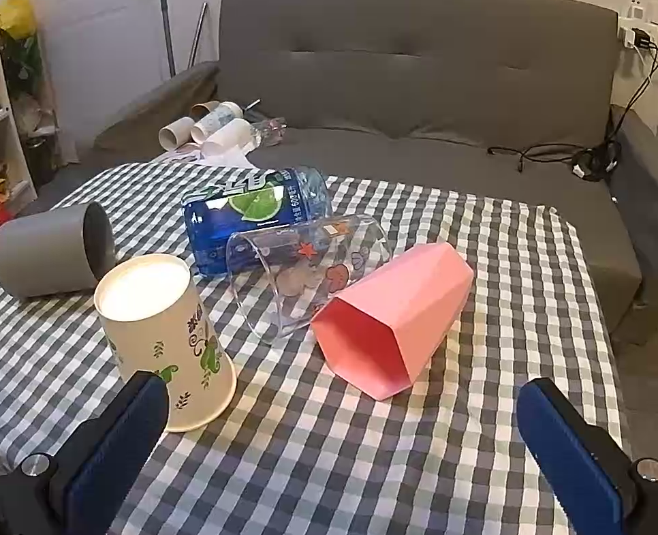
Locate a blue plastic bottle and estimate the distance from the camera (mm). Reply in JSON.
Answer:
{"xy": [257, 210], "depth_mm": 301}

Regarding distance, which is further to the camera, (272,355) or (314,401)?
(272,355)

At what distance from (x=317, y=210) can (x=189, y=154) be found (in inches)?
33.68

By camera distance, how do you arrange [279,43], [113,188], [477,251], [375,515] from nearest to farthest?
[375,515] → [477,251] → [113,188] → [279,43]

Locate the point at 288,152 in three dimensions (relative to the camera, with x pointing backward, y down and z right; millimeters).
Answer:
(-1018, -286, -102)

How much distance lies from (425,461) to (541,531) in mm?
74

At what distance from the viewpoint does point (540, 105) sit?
36.95 inches

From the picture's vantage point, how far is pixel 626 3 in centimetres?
77.1

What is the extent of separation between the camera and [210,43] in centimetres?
126.6

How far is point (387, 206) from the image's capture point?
1.318 feet

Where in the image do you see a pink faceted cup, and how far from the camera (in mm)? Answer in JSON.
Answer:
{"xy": [396, 316], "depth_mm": 207}

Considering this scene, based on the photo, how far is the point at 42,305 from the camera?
30.1cm

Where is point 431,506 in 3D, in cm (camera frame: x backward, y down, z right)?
(-18.0, 11.9, 4.9)

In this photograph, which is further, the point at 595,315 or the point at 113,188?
the point at 113,188

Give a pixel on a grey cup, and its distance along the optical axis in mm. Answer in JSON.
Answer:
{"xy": [52, 256], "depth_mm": 276}

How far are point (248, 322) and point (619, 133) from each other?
1.039 metres

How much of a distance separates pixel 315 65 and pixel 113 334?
1.089m

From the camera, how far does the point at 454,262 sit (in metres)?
0.258

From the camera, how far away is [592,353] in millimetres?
247

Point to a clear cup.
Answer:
(308, 268)

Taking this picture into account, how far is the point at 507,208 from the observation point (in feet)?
1.289
